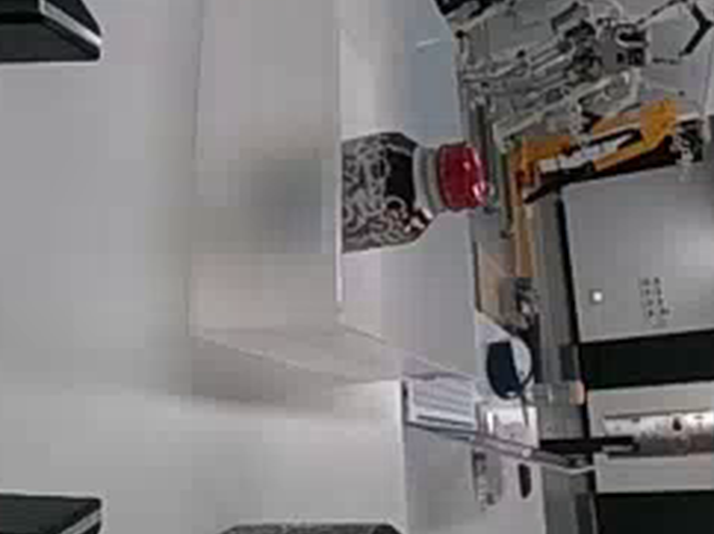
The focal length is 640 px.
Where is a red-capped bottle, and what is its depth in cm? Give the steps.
Location: (411, 181)
Endpoints: (416, 146), (416, 237)
Size in pixels = 237 - 146 = 91 px
Actual size ≈ 5.1 cm
Distance = focal length * actual size / size in pixels = 640 * 5.1 / 91 = 35.9 cm
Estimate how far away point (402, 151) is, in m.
0.350
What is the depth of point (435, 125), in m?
0.600
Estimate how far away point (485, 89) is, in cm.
435.5
